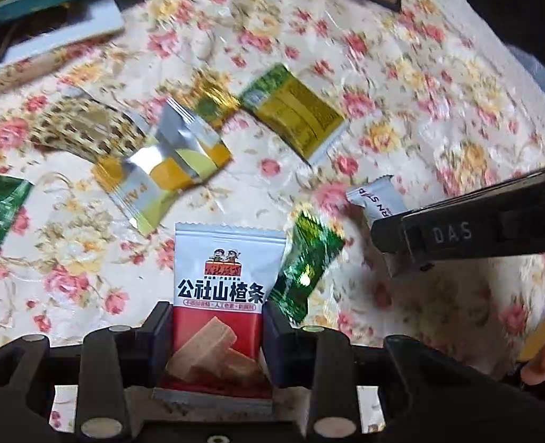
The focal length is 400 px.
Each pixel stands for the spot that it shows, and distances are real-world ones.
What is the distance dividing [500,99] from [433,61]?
77 millimetres

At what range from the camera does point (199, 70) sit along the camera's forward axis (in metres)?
0.270

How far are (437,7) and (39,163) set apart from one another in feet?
1.435

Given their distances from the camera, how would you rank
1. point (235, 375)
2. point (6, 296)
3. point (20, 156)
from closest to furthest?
point (235, 375)
point (6, 296)
point (20, 156)

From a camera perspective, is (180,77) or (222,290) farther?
(180,77)

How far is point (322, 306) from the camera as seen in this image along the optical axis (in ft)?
0.750

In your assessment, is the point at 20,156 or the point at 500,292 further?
the point at 500,292

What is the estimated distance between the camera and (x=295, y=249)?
9.05 inches

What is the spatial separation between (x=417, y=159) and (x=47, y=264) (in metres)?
0.259

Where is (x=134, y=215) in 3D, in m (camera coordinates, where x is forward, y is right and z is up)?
(0.223, -0.081, 0.003)

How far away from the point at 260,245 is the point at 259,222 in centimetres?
8.4

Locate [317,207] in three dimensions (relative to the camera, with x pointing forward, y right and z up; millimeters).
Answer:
(253, 29, 9)

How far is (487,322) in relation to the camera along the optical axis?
9.75 inches

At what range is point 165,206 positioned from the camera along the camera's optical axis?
22.6cm

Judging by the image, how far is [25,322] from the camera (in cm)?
18.7

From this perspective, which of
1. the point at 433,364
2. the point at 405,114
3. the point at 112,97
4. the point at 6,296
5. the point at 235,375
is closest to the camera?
the point at 433,364

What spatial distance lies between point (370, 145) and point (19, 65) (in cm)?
26.5

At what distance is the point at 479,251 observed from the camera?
14.2 cm

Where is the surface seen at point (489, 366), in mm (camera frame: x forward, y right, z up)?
(236, 156, -100)

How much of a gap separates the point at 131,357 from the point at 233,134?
18.8cm

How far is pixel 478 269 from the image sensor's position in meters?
0.262

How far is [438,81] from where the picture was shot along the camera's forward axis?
32.9 cm

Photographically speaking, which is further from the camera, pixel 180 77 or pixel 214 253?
pixel 180 77
